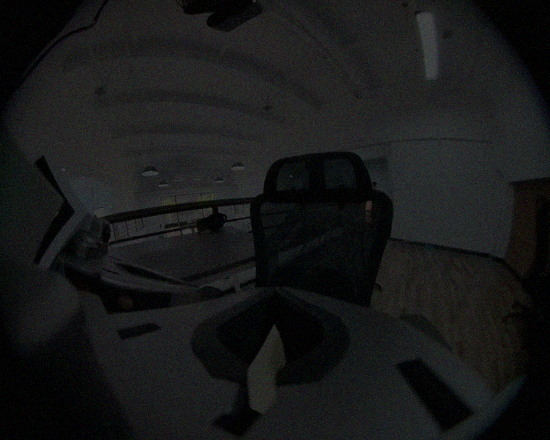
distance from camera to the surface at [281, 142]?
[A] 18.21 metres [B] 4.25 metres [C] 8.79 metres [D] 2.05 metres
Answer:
B
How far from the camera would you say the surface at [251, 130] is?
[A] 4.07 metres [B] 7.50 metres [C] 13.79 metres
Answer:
A
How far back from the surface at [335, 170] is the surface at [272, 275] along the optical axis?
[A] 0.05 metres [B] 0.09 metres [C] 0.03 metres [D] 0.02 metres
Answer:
B
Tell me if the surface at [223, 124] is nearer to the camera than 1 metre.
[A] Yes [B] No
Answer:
B
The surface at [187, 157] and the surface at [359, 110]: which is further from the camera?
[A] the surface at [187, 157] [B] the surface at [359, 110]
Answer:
A
